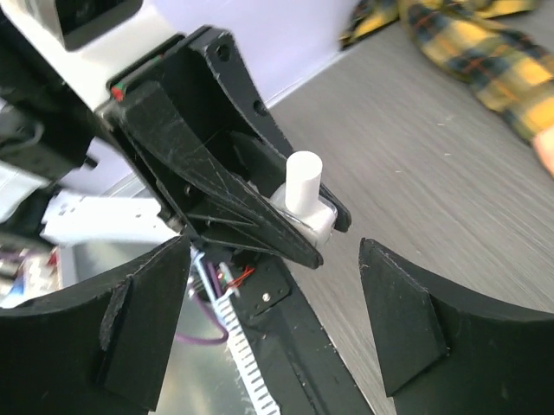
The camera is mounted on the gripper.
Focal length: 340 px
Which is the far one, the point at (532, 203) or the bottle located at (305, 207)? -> point at (532, 203)
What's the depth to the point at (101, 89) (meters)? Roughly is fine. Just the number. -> 0.15
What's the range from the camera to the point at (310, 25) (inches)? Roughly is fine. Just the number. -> 25
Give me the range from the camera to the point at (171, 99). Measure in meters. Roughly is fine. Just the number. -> 0.17
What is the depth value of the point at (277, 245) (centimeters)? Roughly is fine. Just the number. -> 18
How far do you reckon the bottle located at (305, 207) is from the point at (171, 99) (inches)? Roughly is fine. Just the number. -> 3
